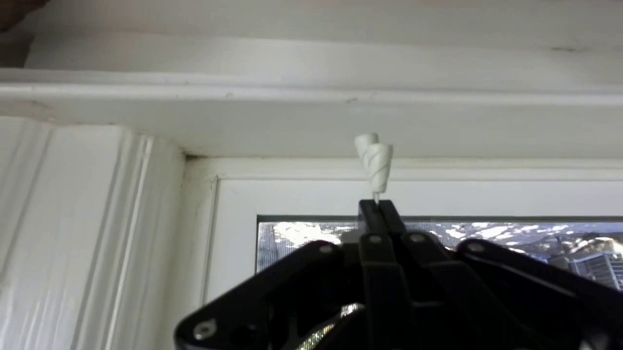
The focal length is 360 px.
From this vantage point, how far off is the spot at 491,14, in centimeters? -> The spot at 491,14 sits about 26.7 cm away.
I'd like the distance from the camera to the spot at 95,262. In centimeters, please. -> That's 20.9 cm.
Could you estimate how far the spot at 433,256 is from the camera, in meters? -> The depth is 0.114 m.
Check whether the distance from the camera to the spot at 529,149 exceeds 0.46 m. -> No
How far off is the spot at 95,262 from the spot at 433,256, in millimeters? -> Approximately 192 mm.
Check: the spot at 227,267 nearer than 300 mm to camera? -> Yes
